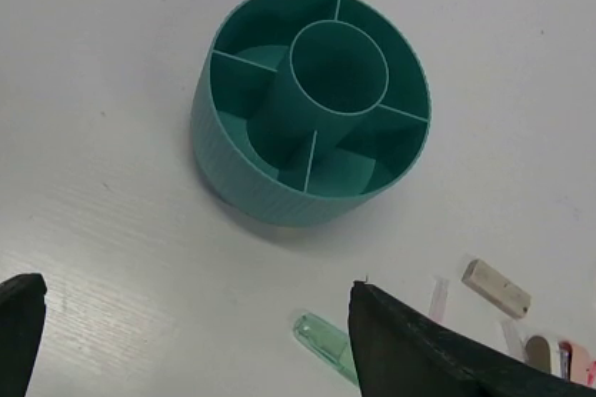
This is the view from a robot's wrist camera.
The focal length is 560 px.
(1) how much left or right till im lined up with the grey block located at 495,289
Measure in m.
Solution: 0.222 metres to the right to line up with the grey block located at 495,289.
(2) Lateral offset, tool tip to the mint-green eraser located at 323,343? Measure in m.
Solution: 0.082 metres to the right to line up with the mint-green eraser located at 323,343.
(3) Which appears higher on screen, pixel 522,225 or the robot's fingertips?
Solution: Pixel 522,225 is higher in the photo.
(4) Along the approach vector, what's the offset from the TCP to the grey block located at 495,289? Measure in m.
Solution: Close to 0.160 metres.
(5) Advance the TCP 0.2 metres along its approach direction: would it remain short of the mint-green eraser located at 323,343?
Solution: no
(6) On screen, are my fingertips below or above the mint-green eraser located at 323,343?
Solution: The fingertips appear above the mint-green eraser located at 323,343 in the frame.
